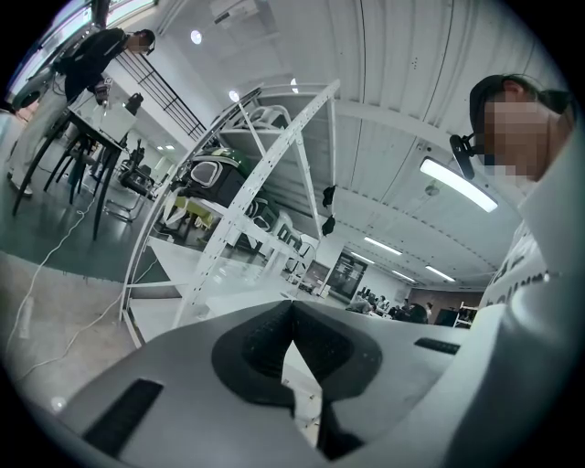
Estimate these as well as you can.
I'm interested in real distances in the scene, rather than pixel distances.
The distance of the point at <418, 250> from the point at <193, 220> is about 5.75 m.
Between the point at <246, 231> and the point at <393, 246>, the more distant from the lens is the point at <393, 246>.
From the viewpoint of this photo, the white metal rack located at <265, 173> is 0.44 m away.
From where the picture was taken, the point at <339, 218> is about 4.62 m away.
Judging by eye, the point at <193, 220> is 2.02 m from the camera.
